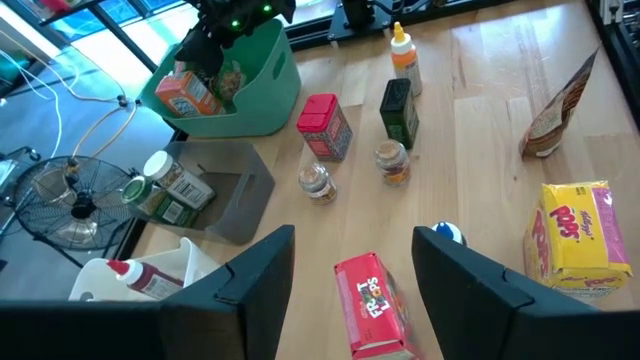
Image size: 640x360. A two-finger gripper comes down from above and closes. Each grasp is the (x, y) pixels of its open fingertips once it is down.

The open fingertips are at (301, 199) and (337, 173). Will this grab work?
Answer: Yes

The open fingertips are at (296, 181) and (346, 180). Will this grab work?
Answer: Yes

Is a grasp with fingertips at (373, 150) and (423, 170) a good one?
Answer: Yes

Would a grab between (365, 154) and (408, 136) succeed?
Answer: No

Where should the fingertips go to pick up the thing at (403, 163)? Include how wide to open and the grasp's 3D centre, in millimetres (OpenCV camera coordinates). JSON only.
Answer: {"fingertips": [[370, 172], [416, 156]], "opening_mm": 61, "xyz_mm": [91, -24, 420]}

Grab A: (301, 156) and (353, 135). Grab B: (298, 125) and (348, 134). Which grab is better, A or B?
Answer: B

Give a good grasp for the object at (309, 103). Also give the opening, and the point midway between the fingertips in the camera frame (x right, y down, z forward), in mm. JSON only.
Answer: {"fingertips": [[302, 144], [342, 105]], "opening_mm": 84, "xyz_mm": [0, -85, 474]}

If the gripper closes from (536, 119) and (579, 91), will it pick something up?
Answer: No

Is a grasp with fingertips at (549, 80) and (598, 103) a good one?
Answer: Yes

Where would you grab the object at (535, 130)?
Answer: [[553, 90], [583, 100]]

